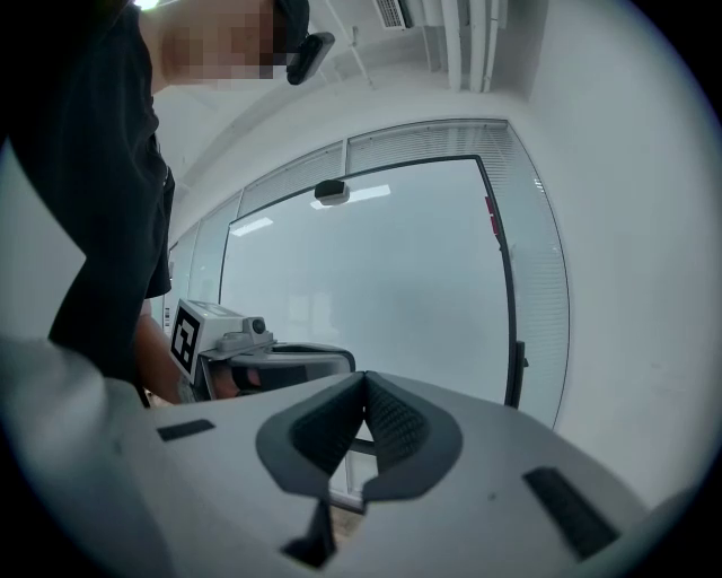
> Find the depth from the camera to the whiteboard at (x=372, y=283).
19.9 inches
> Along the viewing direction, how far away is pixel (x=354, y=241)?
21.2 inches
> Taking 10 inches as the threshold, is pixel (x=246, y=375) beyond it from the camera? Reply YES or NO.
NO
